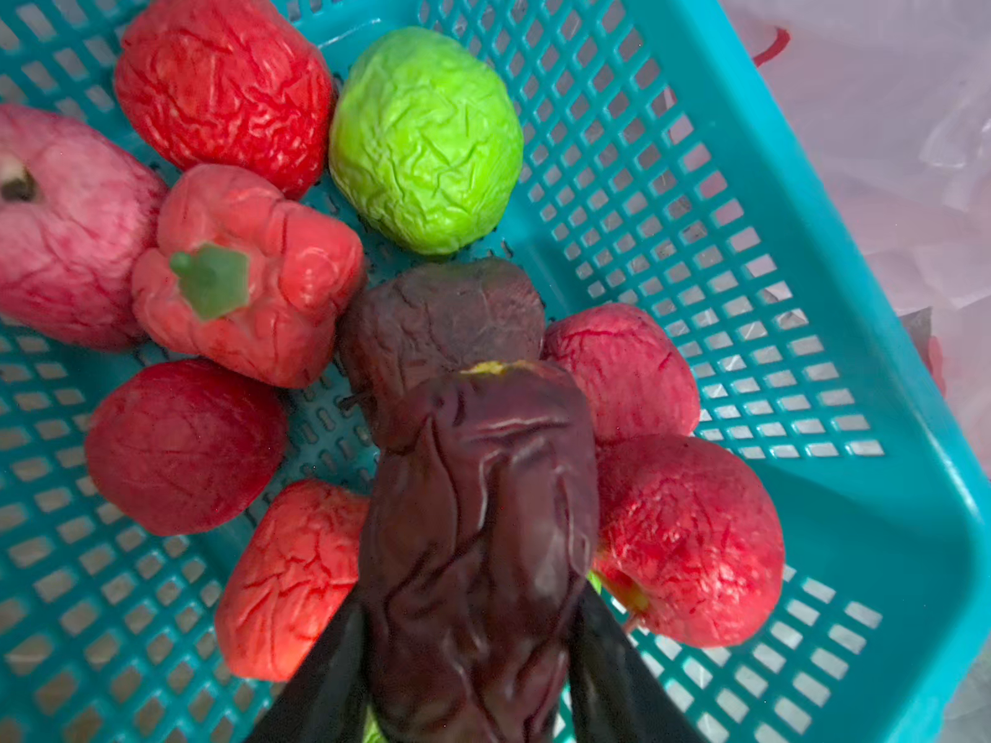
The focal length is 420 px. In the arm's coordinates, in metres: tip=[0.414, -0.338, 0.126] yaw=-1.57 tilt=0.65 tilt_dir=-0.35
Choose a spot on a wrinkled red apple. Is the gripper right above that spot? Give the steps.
Wrinkled red apple: at (26, 205)
Spot straight below the gripper: (475, 600)
Gap right in the image ≈ -0.120 m
Gap up in the image ≈ 0.096 m
Image right, in the arm's axes = (cos(yaw), sin(yaw)) = (cos(-1.57), sin(-1.57)) = (0.001, -1.000)
Image up, in the arm's axes = (-sin(yaw), cos(yaw)) = (1.000, 0.001)
Move = gap right × image right + gap up × image up = -0.120 × (0.001, -1.000) + 0.096 × (1.000, 0.001) = (0.096, 0.120) m
Goal = tip + move = (0.414, -0.338) + (0.096, 0.120) = (0.510, -0.218) m
Length of the move = √(0.096² + 0.120²) = 0.154 m
Lined up (within 0.02 m)? 0.154 ≥ 0.02, so no
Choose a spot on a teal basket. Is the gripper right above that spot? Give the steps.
Teal basket: at (670, 210)
Spot straight below the gripper: (475, 600)
Gap right in the image ≈ 0.100 m
Gap up in the image ≈ 0.123 m
Image right, in the arm's axes = (cos(yaw), sin(yaw)) = (cos(-1.57), sin(-1.57)) = (0.001, -1.000)
Image up, in the arm's axes = (-sin(yaw), cos(yaw)) = (1.000, 0.001)
Move = gap right × image right + gap up × image up = 0.100 × (0.001, -1.000) + 0.123 × (1.000, 0.001) = (0.123, -0.100) m
Goal = tip + move = (0.414, -0.338) + (0.123, -0.100) = (0.537, -0.438) m
Length of the move = √(0.123² + (-0.100)²) = 0.159 m
Lined up (within 0.02 m)? 0.159 ≥ 0.02, so no
